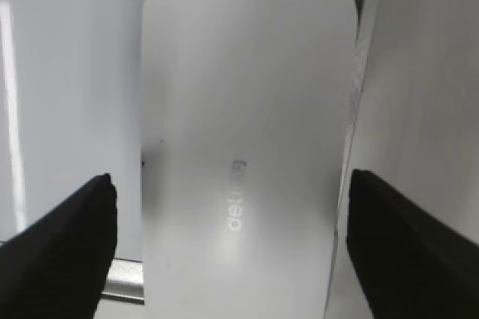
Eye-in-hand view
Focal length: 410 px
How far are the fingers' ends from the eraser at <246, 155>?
1.4 centimetres.
